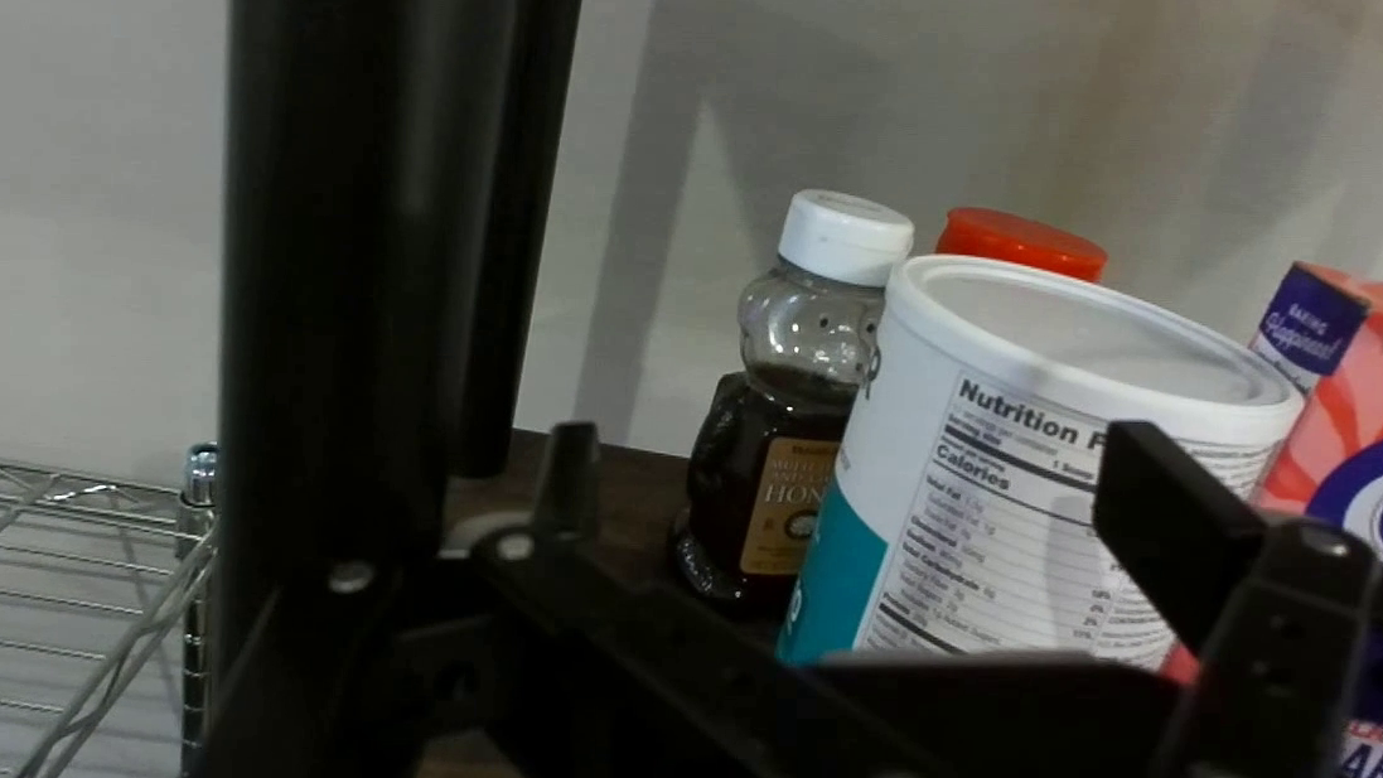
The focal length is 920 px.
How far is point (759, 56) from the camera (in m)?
0.47
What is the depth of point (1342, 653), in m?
0.09
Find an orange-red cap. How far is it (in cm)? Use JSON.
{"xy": [992, 235], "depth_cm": 30.4}
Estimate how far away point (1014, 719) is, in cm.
8.9
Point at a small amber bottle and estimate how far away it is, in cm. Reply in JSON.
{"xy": [812, 304], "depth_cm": 28.5}
